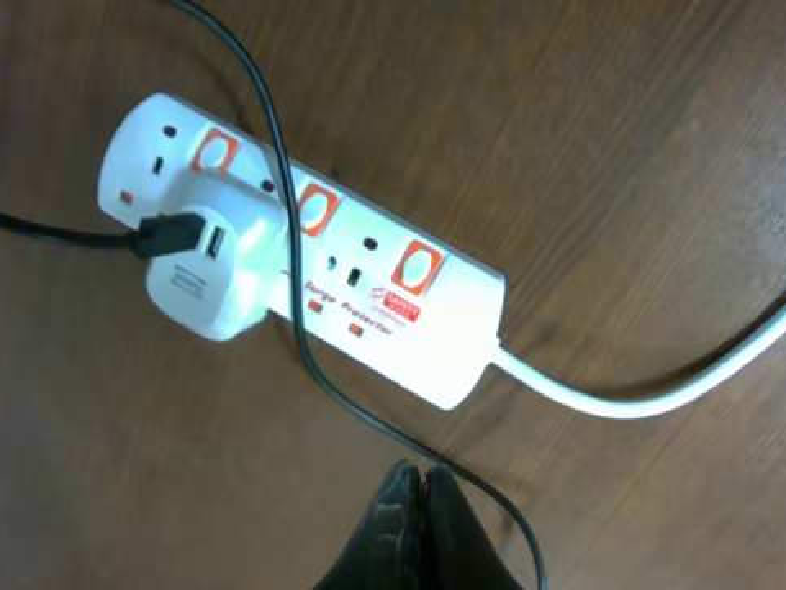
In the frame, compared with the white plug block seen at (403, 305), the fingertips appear lower.
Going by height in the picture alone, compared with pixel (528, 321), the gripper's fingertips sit lower.
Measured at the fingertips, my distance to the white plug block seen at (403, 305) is 15cm.
